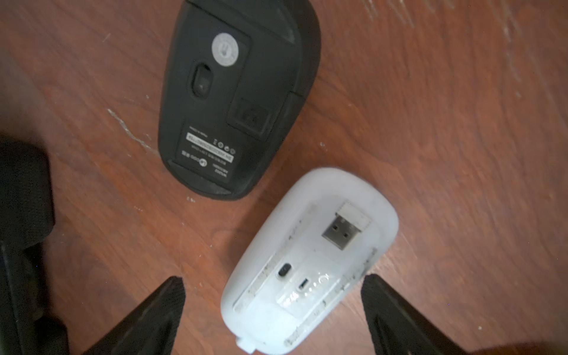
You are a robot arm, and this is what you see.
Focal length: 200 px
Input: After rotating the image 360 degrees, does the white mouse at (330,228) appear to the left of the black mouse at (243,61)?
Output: no
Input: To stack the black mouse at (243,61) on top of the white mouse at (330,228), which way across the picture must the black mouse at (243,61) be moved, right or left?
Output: right
